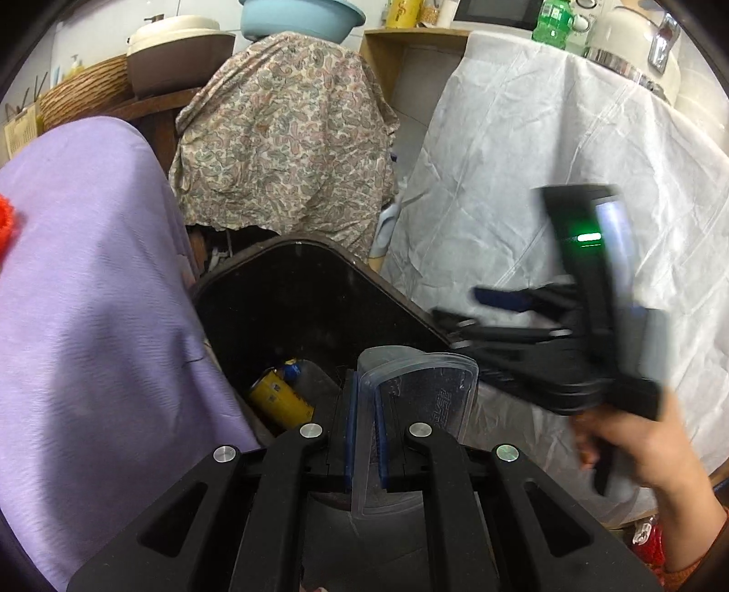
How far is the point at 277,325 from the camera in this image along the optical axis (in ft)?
1.40

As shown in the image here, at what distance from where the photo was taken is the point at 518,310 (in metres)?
0.20

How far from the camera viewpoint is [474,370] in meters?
0.13

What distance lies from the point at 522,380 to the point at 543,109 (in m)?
0.40

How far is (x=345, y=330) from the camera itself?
16.22 inches

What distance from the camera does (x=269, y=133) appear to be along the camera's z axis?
1.693 ft

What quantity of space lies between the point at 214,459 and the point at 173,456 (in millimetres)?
67

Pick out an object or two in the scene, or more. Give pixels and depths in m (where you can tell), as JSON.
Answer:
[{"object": "yellow can", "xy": [280, 401], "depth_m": 0.419}, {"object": "clear plastic container", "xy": [424, 396]}, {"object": "dark trash bin", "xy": [319, 292], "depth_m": 0.395}, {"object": "orange net ball", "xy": [7, 219]}, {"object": "white sheet", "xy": [547, 178], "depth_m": 0.304}, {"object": "paisley cloth", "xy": [283, 146], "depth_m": 0.549}]

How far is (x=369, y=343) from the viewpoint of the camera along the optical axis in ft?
1.27

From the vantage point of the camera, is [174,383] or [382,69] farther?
[382,69]

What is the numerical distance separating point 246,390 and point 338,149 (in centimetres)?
57.6

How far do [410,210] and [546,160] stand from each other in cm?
33.6

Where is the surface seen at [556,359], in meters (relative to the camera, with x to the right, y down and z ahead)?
(0.087, 0.025, 0.105)

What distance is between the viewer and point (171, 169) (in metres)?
0.48

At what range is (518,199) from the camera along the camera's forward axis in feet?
1.15

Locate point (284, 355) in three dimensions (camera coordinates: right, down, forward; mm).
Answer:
(-151, 92, 497)

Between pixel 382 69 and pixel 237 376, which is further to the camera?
pixel 382 69

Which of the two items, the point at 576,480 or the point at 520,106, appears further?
the point at 520,106
